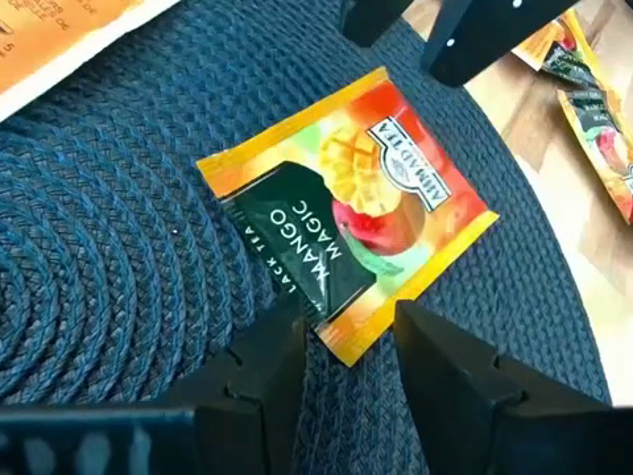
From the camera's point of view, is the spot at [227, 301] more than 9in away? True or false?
False
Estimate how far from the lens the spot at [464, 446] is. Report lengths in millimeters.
70mm
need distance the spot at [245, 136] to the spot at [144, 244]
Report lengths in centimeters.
4.3cm
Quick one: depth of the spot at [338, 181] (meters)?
0.127m
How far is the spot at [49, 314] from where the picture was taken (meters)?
0.085m
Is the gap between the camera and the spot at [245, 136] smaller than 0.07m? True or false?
False
